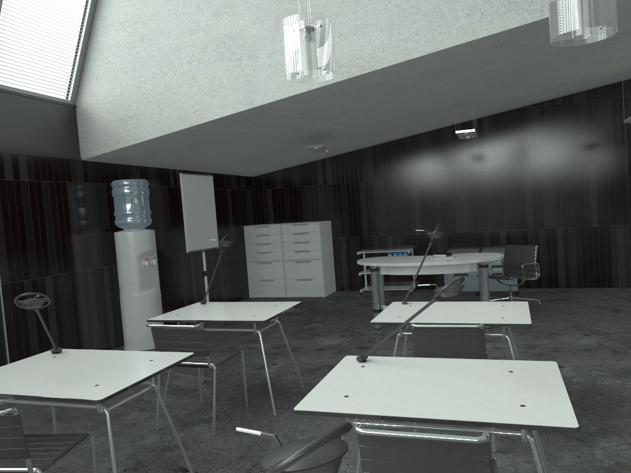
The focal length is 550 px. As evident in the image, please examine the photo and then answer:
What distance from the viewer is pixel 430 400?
191cm

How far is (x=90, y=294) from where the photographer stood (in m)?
5.52

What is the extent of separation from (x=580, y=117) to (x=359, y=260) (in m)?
4.03

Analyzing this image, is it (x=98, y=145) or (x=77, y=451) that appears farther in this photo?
(x=98, y=145)

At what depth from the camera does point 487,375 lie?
212 cm

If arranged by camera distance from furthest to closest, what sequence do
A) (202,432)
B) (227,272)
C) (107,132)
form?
(227,272) > (107,132) > (202,432)

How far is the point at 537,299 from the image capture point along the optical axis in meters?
6.76

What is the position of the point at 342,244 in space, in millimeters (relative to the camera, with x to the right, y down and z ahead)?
(436, 135, 8879)

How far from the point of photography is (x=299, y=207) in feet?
29.8

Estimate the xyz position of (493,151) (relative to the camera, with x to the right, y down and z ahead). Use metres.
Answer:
(2.62, -1.25, 8.05)

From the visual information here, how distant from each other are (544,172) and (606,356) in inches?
157

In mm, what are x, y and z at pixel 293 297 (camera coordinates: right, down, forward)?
(-353, 963, 8580)

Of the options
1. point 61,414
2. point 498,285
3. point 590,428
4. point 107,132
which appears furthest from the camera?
point 498,285

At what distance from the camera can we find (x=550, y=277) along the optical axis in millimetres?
7919

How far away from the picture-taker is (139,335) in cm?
566

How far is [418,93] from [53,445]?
468 centimetres

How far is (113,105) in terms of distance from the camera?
5344 mm

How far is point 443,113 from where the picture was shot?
23.2 ft

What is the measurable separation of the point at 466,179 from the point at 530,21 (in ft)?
13.7

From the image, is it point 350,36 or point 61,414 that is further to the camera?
point 350,36

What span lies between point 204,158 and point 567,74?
4.40 meters

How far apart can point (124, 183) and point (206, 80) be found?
4.64ft
